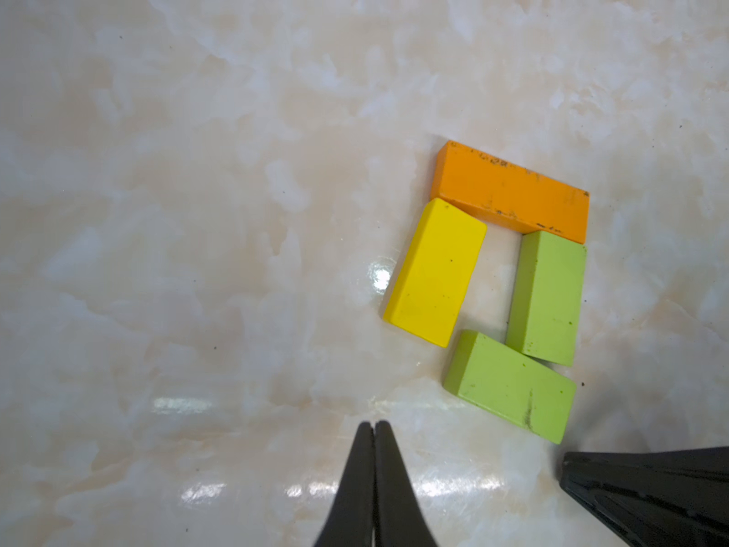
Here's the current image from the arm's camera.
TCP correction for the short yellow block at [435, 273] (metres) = 0.03 to the right and 0.02 up
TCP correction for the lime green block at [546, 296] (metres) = 0.08 to the right and 0.01 up
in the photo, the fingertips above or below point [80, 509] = above
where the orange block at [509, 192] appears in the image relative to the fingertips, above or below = above
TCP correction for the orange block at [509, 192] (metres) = 0.07 to the right and 0.05 up
